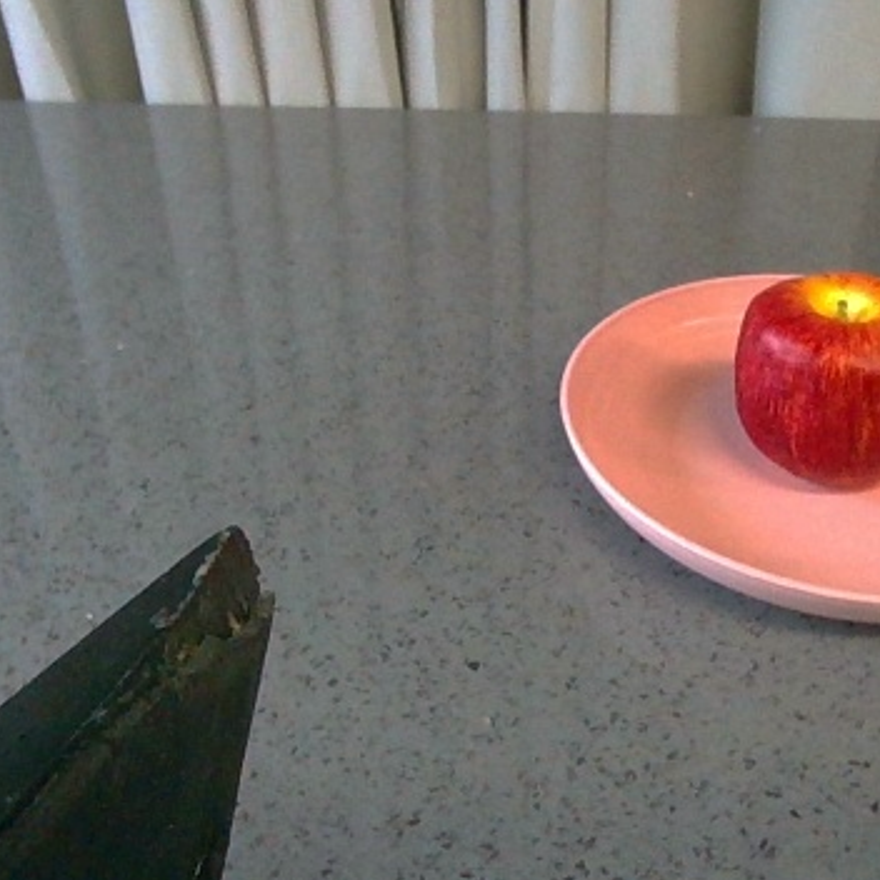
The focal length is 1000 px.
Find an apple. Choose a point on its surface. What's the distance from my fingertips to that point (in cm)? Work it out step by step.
Where the fingertips would meet: pixel (657, 542), depth: about 10.2 cm
Apple: pixel (838, 348), depth: about 31.1 cm
Forward = object depth - fingertip depth = 31.1 - 10.2 = 20.9 cm
Right of the fingertips: about 7.5 cm
Down from the fingertips: about -1.6 cm
Total distance = sqrt(forward^2 + right^2 + down^2) = sqrt(20.9^2 + 7.5^2 + (-1.6)^2) = 22.3 cm
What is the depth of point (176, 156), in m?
0.646
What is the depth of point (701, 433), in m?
0.375
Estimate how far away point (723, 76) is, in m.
0.744
